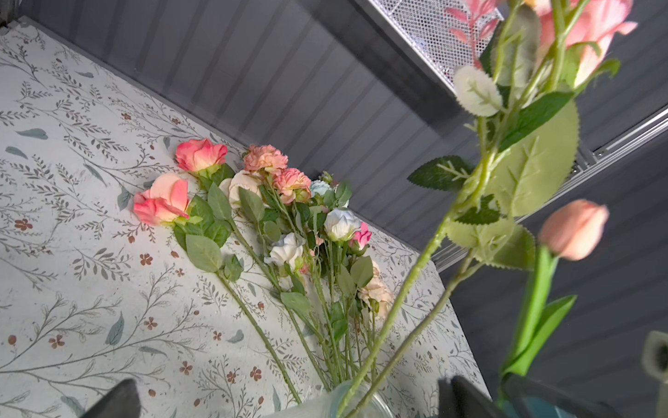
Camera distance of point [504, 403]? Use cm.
33.8
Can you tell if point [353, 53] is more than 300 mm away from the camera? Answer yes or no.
Yes
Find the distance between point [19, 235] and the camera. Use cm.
28.0
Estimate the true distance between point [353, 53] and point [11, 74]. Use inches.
21.6
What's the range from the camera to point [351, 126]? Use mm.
723
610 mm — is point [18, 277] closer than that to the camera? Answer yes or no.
Yes
